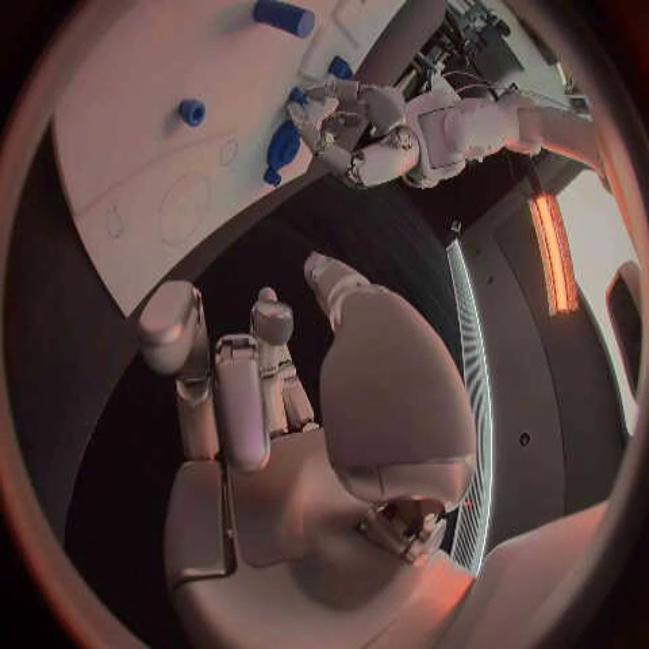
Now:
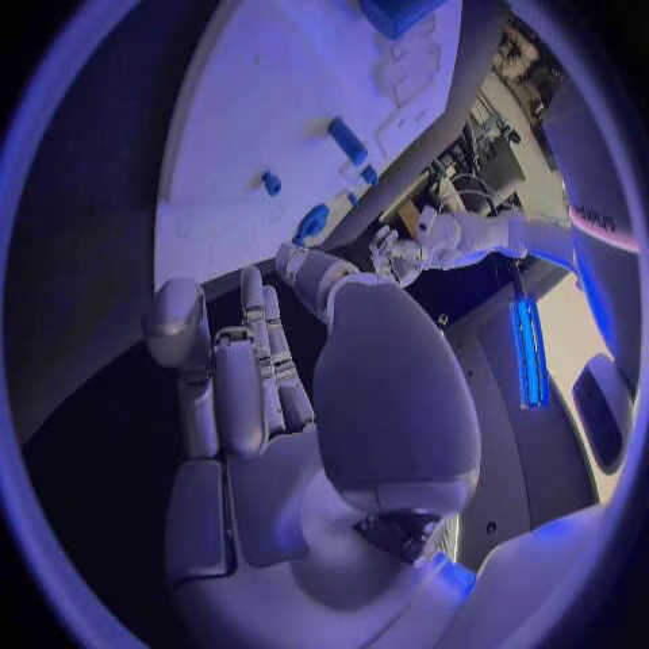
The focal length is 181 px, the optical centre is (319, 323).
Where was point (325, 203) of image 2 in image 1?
[290, 119]
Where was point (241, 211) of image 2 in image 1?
[177, 169]
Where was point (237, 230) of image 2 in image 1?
[183, 193]
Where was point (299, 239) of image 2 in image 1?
[272, 173]
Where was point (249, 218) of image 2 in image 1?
[193, 172]
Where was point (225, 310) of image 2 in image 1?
[211, 285]
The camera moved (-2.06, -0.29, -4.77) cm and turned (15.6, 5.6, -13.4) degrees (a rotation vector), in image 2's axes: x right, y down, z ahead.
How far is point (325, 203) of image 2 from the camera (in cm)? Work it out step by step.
Same point in image 1: (290, 119)
Lens distortion: too large to triangulate
Depth ≈ 27.7 cm
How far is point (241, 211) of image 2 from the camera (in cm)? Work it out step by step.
Same point in image 1: (177, 169)
Lens distortion: too large to triangulate
Depth ≈ 16.1 cm
